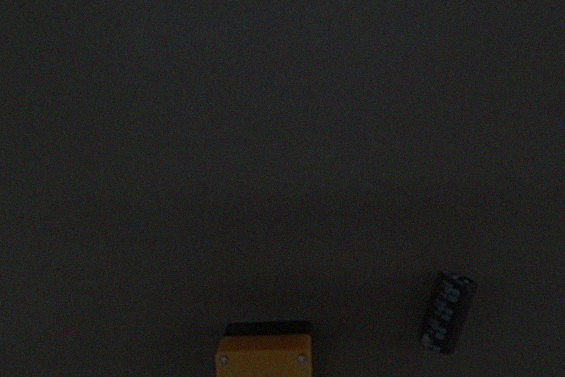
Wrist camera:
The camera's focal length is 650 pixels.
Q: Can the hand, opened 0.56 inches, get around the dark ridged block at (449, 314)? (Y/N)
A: N
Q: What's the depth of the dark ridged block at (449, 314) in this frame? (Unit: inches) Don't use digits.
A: twenty inches
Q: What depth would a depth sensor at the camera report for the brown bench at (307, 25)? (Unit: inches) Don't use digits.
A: twenty inches
